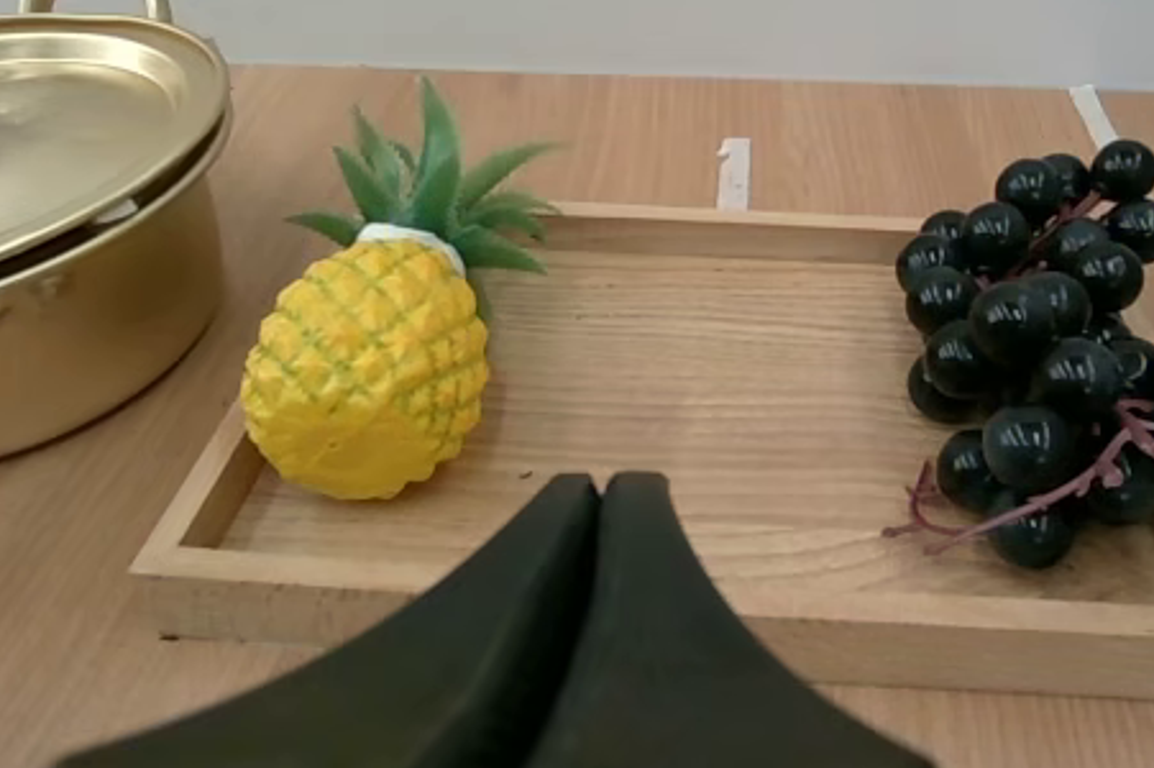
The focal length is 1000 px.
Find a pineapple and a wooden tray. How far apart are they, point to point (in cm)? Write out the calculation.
Pineapple: at (367, 372), depth ≈ 22.9 cm
Wooden tray: at (725, 352), depth ≈ 31.2 cm
Gap in the image plane ≈ 8.3 cm
Depth gap = 31.2 − 22.9 = 8.3 cm
Total distance = √(gap in the image plane² + depth gap²) = √(8.3² + 8.3²) = 11.7 cm
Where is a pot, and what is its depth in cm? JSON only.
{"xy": [60, 136], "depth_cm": 28.7}
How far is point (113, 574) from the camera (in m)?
0.253
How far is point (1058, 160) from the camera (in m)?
0.325
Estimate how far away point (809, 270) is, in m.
0.344
